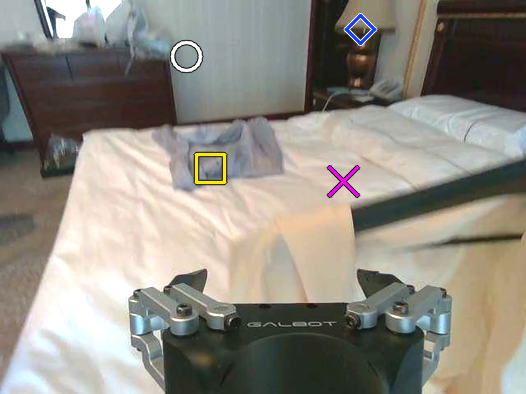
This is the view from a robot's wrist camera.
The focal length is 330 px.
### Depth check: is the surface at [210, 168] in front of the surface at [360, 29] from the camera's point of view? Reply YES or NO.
YES.

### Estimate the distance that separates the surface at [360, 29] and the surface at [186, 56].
~5.7 ft

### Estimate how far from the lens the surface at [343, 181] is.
3.6 ft.

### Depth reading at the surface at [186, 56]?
Somewhere near 10.6 ft.

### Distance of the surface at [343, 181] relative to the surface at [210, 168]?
It's about 1.5 ft.

